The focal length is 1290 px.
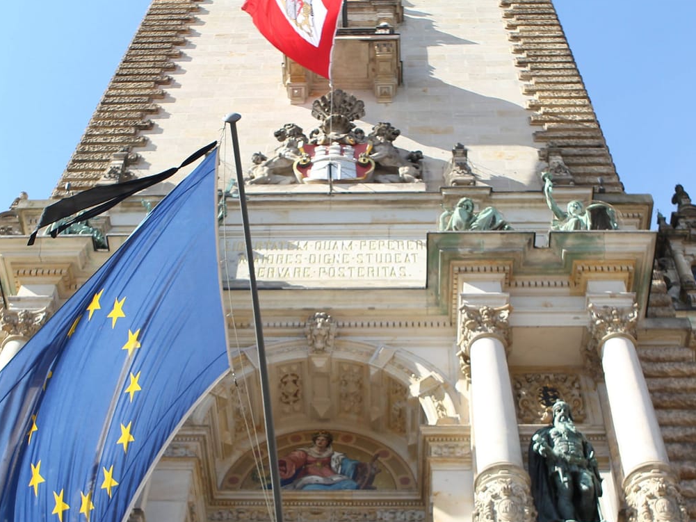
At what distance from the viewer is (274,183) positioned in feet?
77.9

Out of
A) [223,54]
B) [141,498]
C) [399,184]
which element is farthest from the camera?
[223,54]

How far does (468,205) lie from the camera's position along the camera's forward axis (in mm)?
20572

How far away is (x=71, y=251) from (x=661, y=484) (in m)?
9.97

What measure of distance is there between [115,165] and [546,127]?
874 centimetres

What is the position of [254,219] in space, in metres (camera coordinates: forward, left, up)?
(22.44, 1.63, 0.72)

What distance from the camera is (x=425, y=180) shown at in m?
24.4

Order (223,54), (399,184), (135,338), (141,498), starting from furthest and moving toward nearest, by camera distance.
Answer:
(223,54)
(399,184)
(141,498)
(135,338)

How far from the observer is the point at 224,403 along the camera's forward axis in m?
18.9

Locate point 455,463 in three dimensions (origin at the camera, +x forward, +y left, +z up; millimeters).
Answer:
(17171, -1430, -2702)

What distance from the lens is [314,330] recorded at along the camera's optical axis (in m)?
19.2

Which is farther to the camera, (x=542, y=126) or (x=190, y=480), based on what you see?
(x=542, y=126)

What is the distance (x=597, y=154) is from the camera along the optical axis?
1012 inches

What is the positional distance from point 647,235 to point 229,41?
15.0 m

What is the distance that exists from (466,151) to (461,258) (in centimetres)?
665

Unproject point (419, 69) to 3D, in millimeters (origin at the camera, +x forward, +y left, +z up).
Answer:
(29494, -1624, 4336)

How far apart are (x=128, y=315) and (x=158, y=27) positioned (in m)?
19.1

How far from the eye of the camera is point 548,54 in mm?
29940

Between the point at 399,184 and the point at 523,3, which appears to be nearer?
the point at 399,184

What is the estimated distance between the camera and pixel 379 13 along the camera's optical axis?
31526 millimetres

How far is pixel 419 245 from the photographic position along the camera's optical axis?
21760mm

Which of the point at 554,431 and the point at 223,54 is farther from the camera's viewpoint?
the point at 223,54

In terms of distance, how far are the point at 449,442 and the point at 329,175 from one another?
7.86 m
